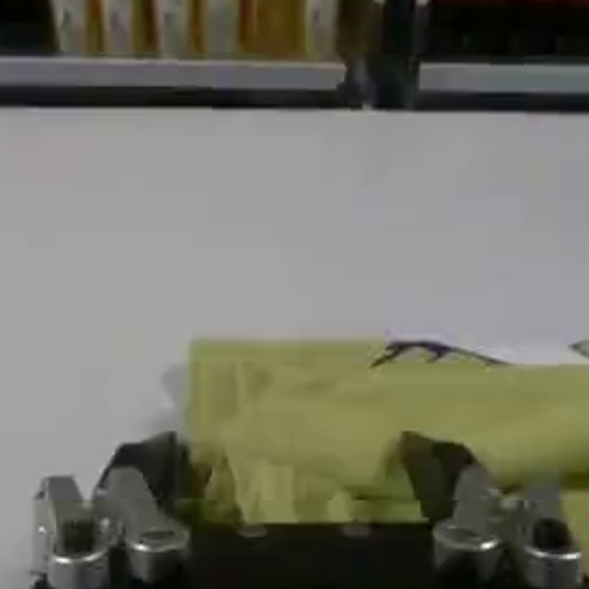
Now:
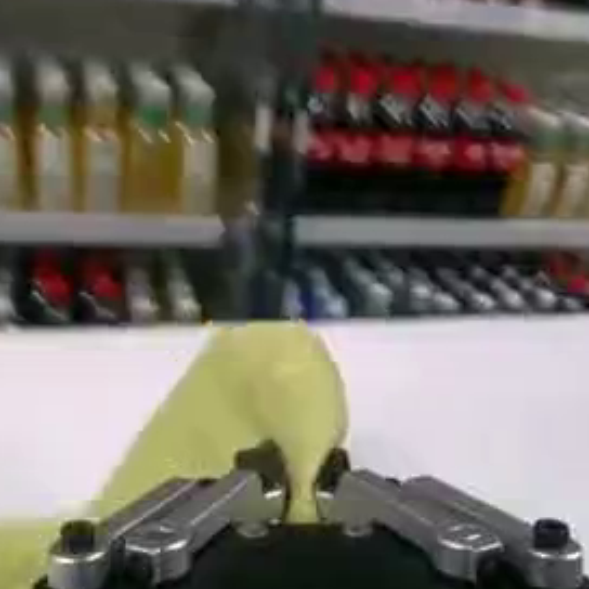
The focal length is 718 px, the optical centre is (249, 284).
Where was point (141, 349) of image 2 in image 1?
[213, 122]
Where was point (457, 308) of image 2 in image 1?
out of view
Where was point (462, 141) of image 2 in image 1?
out of view
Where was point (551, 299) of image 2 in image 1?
out of view
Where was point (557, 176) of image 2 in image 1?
out of view
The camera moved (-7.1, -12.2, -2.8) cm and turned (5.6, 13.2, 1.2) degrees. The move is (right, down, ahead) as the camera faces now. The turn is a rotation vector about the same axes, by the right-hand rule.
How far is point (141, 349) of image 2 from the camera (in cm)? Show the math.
Match in image 1: (213, 122)
Lens distortion: small
Corrected for the turn = (213, 122) rotated by (-5.6, -13.2, -1.2) degrees = (41, 192)
Parallax in y = 192 - 349 = -157 px
Pixels from centre = 192 - 284 = -92 px
Depth = (focal length × move down - pixels from centre × move ahead) / parallax = (718 × (-12.2) - (-92) × (-2.8)) / (-157) = (-8759.6 - 257.6) / (-157) = -9017.2 / (-157) = 57.4 cm
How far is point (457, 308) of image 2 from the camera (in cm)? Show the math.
Match in image 1: out of view, so can't triangulate
Estimated depth ≈ 128.3 cm
